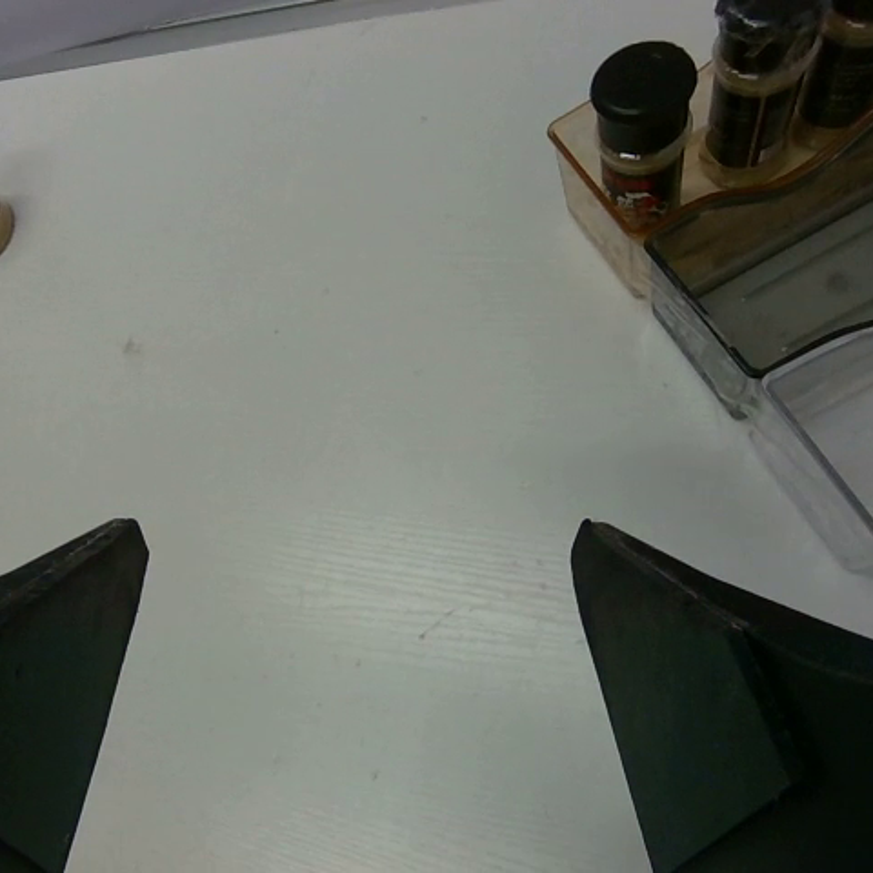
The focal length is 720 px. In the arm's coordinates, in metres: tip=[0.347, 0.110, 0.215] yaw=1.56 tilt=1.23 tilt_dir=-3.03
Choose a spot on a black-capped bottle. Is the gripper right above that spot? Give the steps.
Black-capped bottle: at (644, 86)
Where the gripper would land: (513, 628)
Error right in the picture ≈ 0.084 m
Error up in the picture ≈ 0.199 m
Picture right, in the arm's axes = (cos(yaw), sin(yaw)) = (cos(1.56), sin(1.56)) = (0.011, 1.000)
Picture up, in the arm's axes = (-sin(yaw), cos(yaw)) = (-1.000, 0.011)
Move = error right × picture right + error up × picture up = 0.084 × (0.011, 1.000) + 0.199 × (-1.000, 0.011) = (-0.198, 0.086) m
Target = tip + move = (0.347, 0.110) + (-0.198, 0.086) = (0.149, 0.196) m
Length of the move = √((-0.198)² + 0.086²) = 0.216 m
Lined up (within 0.02 m)? 0.216 ≥ 0.02, so no
